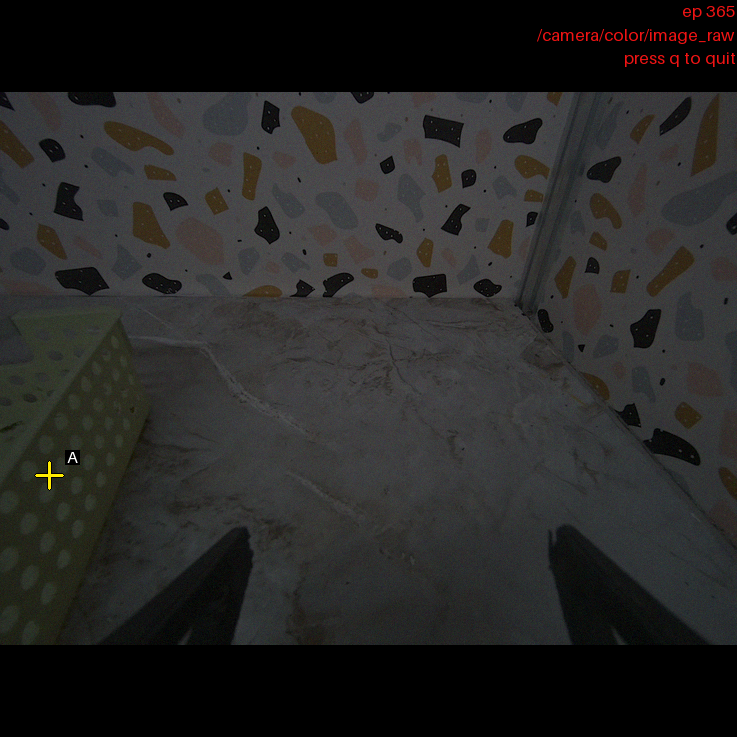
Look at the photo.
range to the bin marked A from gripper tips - 0.176 metres
